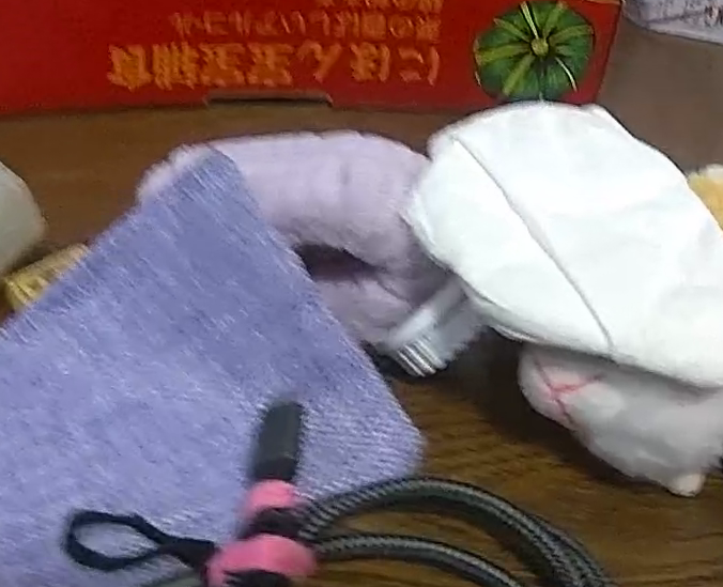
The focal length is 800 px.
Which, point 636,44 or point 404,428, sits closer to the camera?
point 404,428

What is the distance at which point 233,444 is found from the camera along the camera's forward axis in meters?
0.200

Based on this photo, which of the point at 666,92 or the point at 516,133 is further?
the point at 666,92

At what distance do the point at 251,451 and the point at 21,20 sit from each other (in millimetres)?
254

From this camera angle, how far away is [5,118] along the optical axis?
361mm

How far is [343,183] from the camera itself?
0.205m

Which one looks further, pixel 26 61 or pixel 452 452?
pixel 26 61

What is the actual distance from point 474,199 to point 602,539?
9.4 cm

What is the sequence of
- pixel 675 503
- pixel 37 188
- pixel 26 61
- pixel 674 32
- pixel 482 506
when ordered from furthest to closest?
pixel 674 32 > pixel 26 61 > pixel 37 188 > pixel 675 503 > pixel 482 506

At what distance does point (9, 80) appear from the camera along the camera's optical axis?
0.347 metres

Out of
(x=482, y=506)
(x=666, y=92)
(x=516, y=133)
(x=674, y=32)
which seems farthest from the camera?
(x=674, y=32)

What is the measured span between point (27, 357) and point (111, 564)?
7.6cm

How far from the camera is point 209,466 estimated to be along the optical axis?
0.643 feet

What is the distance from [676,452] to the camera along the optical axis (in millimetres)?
185

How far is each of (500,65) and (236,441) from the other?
24.3cm

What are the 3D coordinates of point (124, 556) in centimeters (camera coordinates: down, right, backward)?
(5.6, -5.2, -16.2)

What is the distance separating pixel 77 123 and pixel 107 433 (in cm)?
20.6

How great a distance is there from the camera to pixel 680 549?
0.623ft

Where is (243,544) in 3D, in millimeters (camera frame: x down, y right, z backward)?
(52, -25, -159)

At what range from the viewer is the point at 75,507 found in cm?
18.1

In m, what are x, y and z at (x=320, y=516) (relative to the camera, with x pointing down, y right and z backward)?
(0.049, -0.009, -0.172)

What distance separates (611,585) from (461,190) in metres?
0.105

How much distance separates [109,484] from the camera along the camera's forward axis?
0.190 metres
